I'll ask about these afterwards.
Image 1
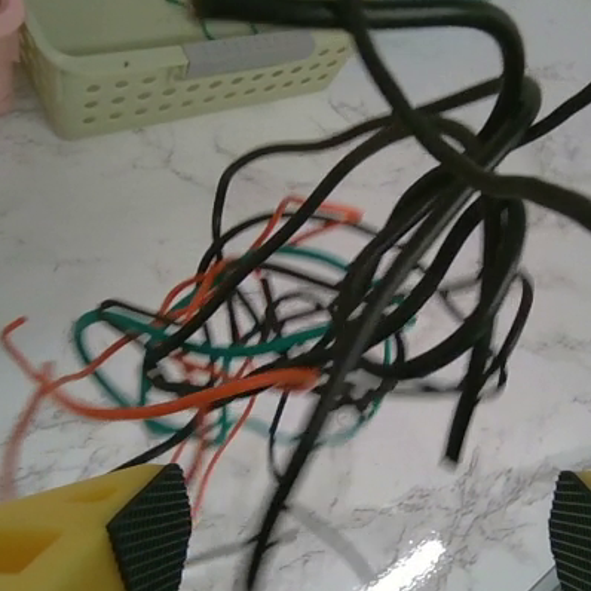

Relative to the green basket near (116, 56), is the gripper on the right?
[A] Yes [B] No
A
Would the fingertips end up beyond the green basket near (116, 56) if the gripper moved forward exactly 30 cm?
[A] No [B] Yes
B
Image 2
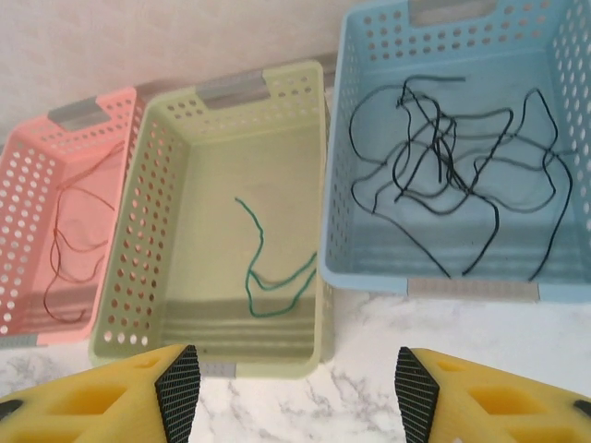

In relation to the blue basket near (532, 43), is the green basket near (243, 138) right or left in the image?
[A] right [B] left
B
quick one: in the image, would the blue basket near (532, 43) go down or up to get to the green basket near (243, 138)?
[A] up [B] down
B
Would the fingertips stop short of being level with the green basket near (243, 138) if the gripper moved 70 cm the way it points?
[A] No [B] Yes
A
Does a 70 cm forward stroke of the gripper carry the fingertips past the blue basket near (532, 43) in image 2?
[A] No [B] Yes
B
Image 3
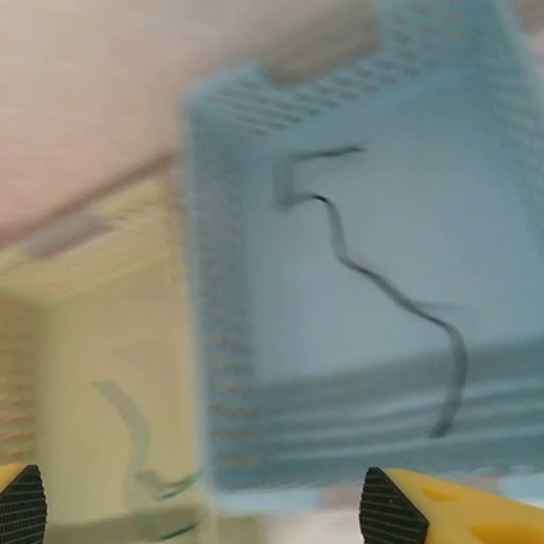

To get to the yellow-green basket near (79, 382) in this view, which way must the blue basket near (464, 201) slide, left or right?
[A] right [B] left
B
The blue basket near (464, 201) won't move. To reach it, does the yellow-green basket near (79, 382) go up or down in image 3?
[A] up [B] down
A
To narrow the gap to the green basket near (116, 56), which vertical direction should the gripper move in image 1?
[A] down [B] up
B
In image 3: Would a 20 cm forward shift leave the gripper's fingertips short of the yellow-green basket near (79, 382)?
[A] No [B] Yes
B
